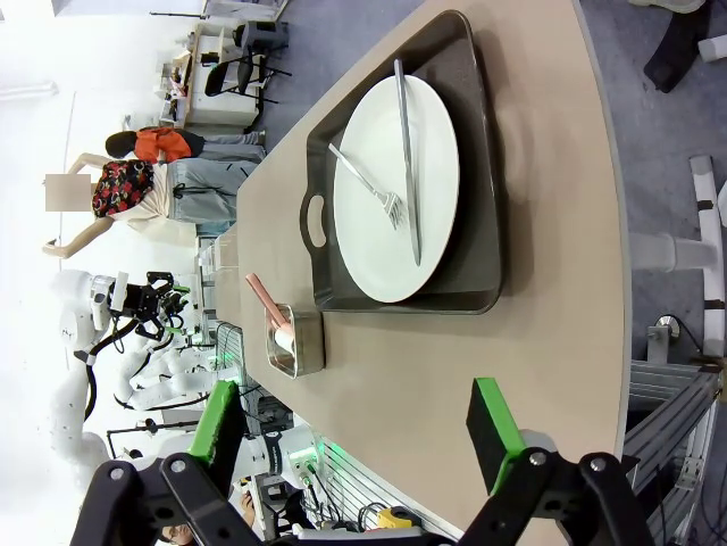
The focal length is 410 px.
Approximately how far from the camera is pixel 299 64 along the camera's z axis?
3153 millimetres

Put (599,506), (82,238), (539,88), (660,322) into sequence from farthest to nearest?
(82,238)
(660,322)
(539,88)
(599,506)

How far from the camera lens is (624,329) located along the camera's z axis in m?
0.245

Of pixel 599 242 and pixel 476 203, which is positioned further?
pixel 476 203

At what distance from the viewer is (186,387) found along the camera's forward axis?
80.58 inches

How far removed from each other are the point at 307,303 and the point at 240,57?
11.708 feet

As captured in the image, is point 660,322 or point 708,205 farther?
point 660,322

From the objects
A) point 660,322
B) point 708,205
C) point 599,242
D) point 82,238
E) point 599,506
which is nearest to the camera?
point 599,506

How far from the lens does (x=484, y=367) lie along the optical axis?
14.47 inches

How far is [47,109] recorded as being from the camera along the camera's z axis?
330.2 centimetres

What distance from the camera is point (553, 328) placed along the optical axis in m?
0.299

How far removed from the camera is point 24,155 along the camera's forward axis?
3.210 meters

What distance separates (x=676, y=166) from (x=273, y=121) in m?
3.671

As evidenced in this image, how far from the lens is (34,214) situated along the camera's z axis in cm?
329.8

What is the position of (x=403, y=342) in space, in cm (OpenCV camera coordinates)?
(4.6, 7.3, 48.3)

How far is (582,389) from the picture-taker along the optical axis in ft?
0.900

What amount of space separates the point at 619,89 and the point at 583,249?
1.060 metres

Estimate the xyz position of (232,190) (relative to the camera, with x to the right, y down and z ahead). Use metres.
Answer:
(-0.647, -0.440, 1.903)

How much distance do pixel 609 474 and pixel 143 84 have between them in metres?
5.071

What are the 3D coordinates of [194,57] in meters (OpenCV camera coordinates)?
(-1.682, -2.203, 3.408)

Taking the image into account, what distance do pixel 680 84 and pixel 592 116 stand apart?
0.976m

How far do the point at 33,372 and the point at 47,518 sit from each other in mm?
1719

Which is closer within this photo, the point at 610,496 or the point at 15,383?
the point at 610,496
